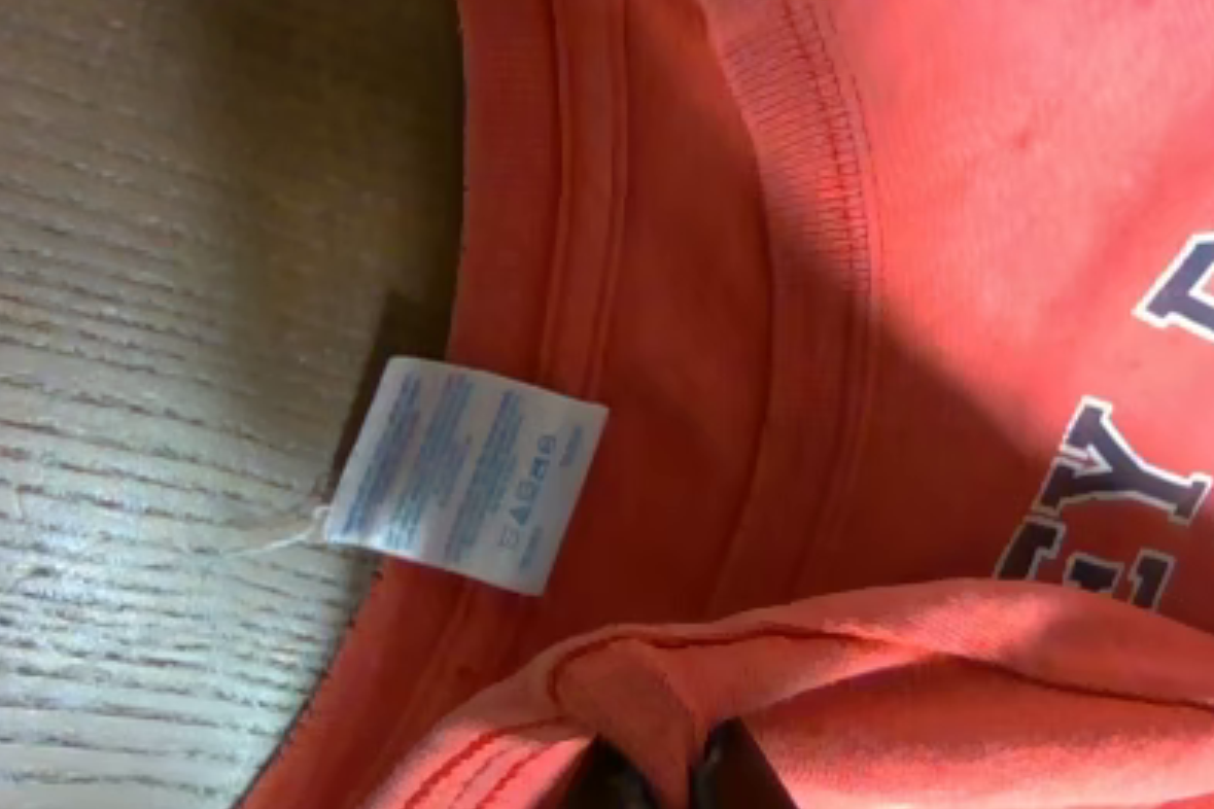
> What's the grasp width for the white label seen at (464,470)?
About 3.4 centimeters across.
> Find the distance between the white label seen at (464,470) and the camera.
Close to 15.2 centimeters.
